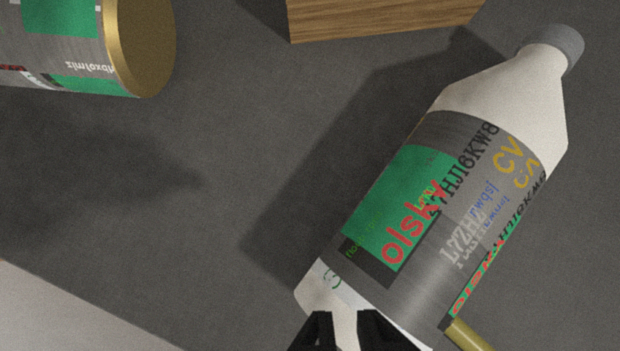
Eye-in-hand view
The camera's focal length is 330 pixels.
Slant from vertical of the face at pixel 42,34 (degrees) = 55 deg
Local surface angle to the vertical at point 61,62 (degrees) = 34 deg
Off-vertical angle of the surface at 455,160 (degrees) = 64 deg
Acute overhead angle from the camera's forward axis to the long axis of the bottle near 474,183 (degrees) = 37 deg
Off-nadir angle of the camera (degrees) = 8 deg
